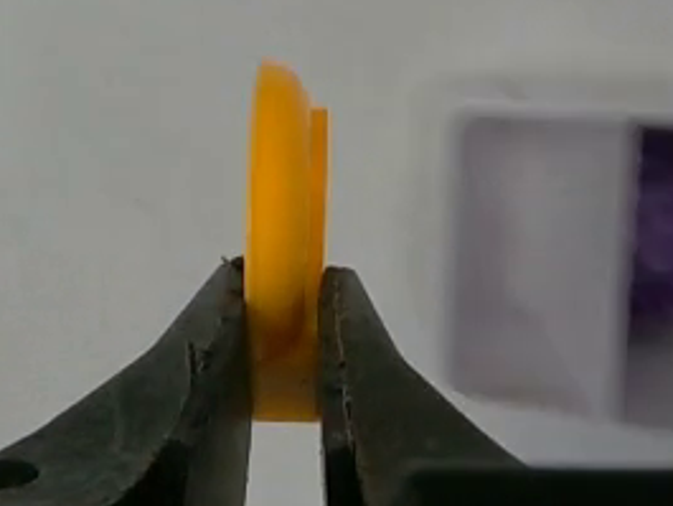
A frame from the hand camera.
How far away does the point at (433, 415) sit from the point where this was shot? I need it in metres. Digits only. 0.090
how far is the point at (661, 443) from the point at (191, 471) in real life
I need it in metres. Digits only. 0.361
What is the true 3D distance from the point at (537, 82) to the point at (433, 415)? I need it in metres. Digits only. 0.288
